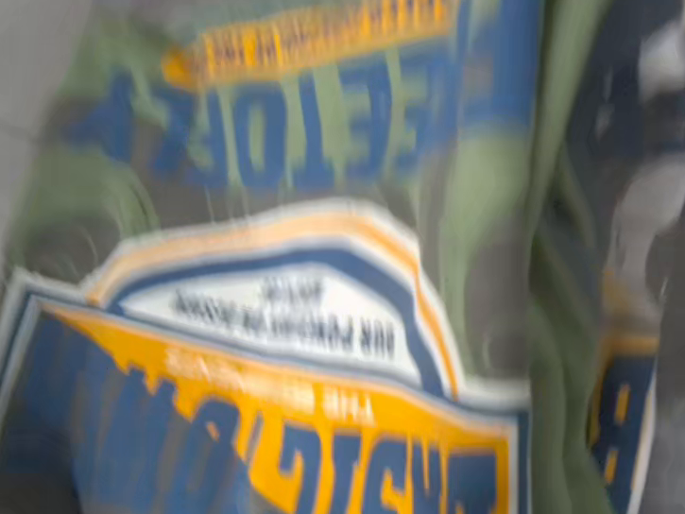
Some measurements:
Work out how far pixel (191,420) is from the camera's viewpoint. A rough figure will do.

~0.19 meters

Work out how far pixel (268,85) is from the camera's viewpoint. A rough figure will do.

~0.20 meters

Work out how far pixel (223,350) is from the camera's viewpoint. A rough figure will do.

~0.19 meters

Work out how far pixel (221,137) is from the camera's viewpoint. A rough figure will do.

~0.21 meters

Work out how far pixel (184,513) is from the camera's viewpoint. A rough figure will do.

~0.18 meters

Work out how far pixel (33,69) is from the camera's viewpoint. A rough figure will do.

~0.53 meters

